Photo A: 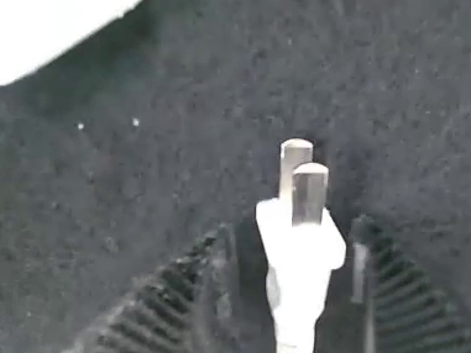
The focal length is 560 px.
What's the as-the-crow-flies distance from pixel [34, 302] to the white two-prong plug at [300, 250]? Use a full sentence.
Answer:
The 3D distance between pixel [34, 302] and the white two-prong plug at [300, 250] comes to 6.5 centimeters.
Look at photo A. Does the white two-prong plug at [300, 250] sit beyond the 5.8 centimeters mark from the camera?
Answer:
Yes
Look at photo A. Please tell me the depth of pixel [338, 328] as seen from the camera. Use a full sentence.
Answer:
Pixel [338, 328] has a depth from the camera of 13.3 centimeters.
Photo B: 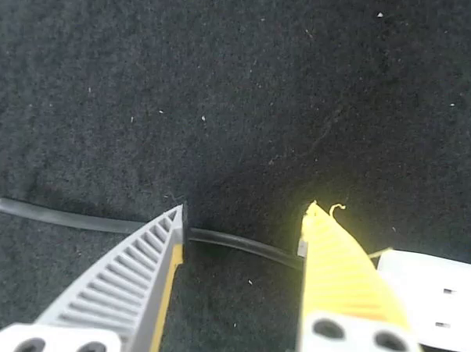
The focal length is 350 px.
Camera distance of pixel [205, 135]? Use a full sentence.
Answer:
In camera coordinates, pixel [205, 135] has a depth of 13.3 centimeters.
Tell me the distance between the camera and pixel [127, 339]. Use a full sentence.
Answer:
Pixel [127, 339] lies at roughly 7.3 centimeters from the camera.
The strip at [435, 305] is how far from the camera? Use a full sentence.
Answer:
The camera is separated from the strip at [435, 305] by 13.0 centimeters.
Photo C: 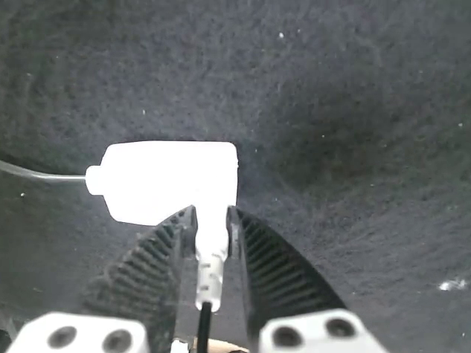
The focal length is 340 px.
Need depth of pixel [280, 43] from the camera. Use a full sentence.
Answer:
The camera depth at pixel [280, 43] is 10.0 centimeters.
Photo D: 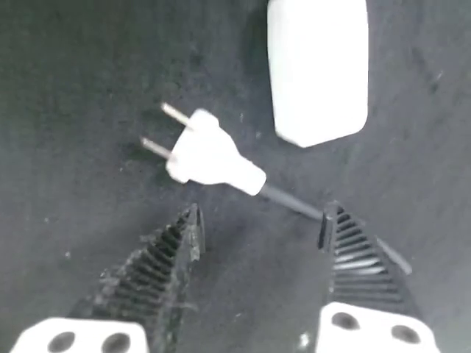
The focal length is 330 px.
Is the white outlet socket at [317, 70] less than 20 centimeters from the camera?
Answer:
Yes
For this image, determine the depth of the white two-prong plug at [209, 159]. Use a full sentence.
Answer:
The z-distance from the camera to the white two-prong plug at [209, 159] is 12.3 centimeters.
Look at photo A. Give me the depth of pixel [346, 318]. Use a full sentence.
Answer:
The picture puts pixel [346, 318] at a depth of 13.2 centimeters.
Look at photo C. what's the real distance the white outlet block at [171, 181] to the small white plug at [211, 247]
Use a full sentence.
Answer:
The small white plug at [211, 247] lies at a distance from the white outlet block at [171, 181] of about 3.0 centimeters.
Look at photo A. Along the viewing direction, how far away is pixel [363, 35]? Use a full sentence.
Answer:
The distance from the camera to pixel [363, 35] is 10.8 centimeters.
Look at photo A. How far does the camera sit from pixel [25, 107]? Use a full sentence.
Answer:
The camera sees pixel [25, 107] at a depth of 11.7 centimeters.
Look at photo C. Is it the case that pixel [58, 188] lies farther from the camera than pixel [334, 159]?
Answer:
Yes
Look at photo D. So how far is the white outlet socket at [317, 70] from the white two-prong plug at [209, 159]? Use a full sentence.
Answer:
The segment joining the white outlet socket at [317, 70] and the white two-prong plug at [209, 159] has a length of 4.8 centimeters.
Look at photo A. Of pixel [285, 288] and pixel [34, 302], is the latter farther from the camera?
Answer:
Yes
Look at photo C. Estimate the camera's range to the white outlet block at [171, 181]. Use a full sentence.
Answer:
The camera depth at the white outlet block at [171, 181] is 13.0 centimeters.
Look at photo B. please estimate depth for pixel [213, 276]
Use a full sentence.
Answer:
The picture puts pixel [213, 276] at a depth of 13.5 centimeters.
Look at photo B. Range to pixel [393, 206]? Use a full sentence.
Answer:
The range from the camera to pixel [393, 206] is 14.2 centimeters.
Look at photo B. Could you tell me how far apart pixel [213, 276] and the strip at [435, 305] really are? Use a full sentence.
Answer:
The Euclidean distance from pixel [213, 276] to the strip at [435, 305] measures 7.9 centimeters.
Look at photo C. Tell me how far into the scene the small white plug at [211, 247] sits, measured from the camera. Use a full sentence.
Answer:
The picture puts the small white plug at [211, 247] at a depth of 12.1 centimeters.
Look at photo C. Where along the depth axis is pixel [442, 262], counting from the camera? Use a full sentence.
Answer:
The depth of pixel [442, 262] is 16.3 centimeters.
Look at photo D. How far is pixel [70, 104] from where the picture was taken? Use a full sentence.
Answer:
Seen from the camera, pixel [70, 104] lies at a depth of 10.3 centimeters.
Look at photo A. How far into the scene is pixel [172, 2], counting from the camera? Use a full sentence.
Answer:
Judging by eye, pixel [172, 2] is 10.8 centimeters from the camera.
